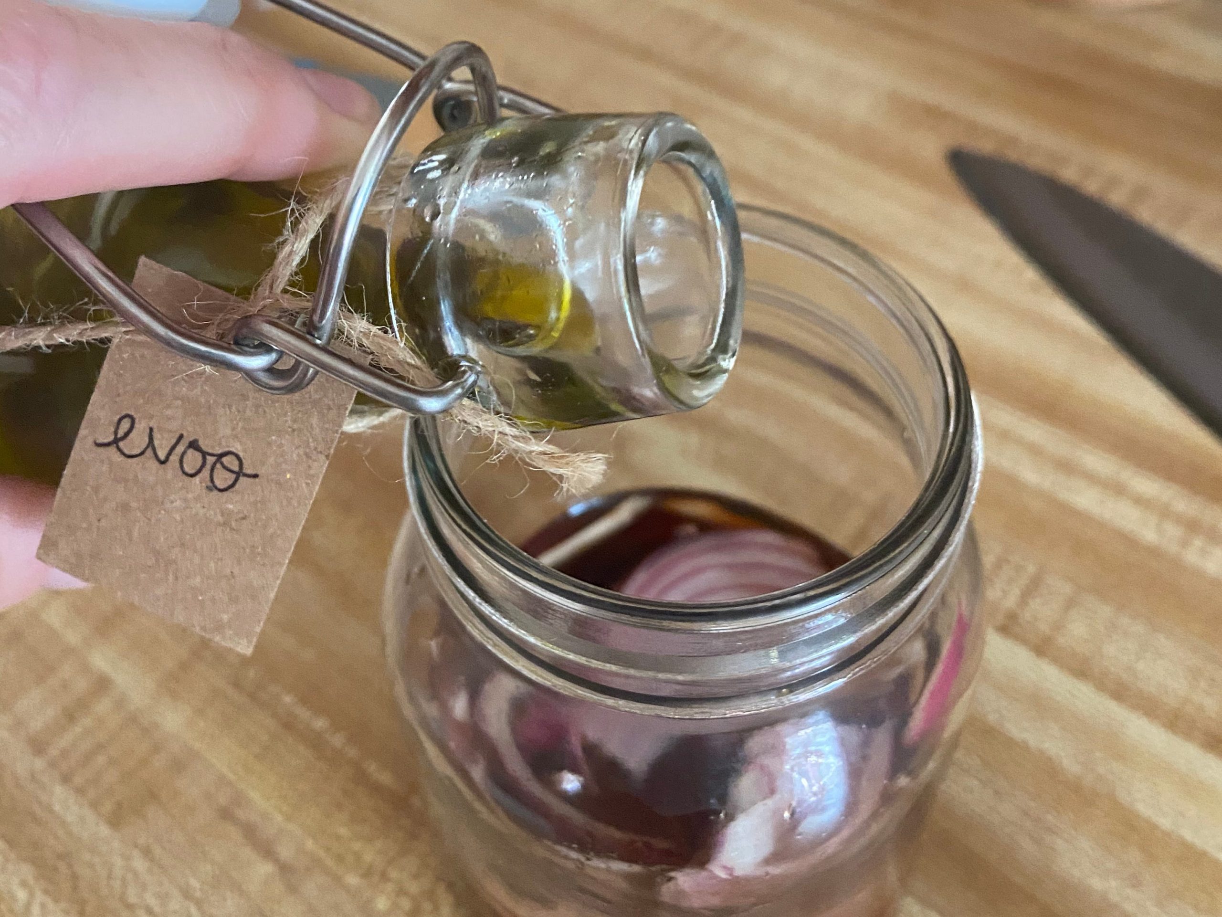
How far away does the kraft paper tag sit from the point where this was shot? 18.7 centimetres
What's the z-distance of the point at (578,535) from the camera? 25.8 centimetres
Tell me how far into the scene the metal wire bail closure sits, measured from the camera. 16.0 centimetres
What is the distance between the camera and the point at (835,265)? 22.3 centimetres
